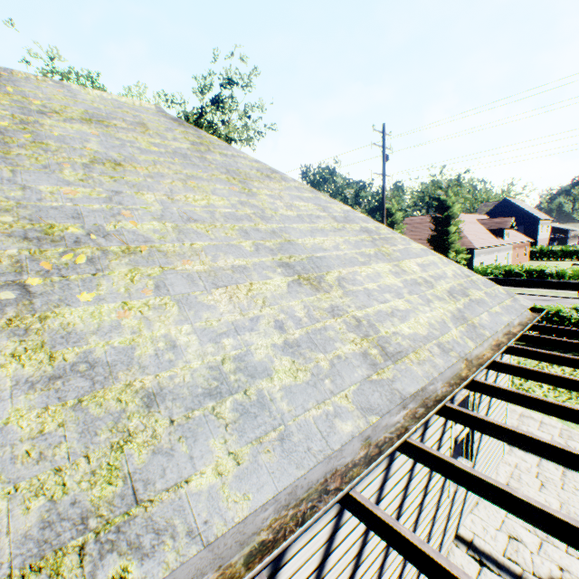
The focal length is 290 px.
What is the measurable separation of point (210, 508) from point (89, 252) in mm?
2238

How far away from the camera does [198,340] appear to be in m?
2.32

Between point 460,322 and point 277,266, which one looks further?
point 460,322

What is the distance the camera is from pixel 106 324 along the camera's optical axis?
212 cm

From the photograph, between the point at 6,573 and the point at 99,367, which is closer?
the point at 6,573

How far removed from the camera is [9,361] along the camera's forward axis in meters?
1.72

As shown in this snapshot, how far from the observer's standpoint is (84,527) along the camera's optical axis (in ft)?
4.44

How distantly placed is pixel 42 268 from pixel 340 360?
260cm

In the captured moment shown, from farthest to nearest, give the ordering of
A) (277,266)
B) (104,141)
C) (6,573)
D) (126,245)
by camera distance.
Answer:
(104,141)
(277,266)
(126,245)
(6,573)

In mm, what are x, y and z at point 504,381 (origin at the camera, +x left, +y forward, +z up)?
(-4465, 6016, -1908)

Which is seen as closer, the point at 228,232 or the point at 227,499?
the point at 227,499

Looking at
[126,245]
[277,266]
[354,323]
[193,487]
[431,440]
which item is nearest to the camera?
[193,487]

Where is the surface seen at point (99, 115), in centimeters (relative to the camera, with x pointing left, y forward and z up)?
(306, 465, 280)

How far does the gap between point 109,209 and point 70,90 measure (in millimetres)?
3614

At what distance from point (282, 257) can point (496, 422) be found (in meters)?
2.79

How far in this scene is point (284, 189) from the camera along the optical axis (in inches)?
211

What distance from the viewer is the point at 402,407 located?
9.22ft

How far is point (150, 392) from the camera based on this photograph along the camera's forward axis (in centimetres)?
190

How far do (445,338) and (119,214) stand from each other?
4123 millimetres

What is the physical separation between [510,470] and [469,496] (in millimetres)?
1751

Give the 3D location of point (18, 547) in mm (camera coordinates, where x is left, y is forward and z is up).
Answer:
(1161, 1240, -1107)

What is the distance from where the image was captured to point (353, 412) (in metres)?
2.38

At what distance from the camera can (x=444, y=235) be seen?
31328 mm
